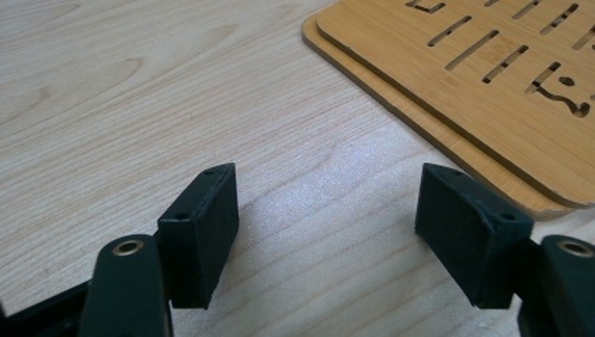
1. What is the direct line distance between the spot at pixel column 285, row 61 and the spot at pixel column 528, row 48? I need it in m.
0.113
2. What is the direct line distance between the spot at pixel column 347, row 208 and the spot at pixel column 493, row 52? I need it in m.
0.102
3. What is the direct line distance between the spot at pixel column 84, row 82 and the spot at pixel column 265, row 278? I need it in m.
0.125
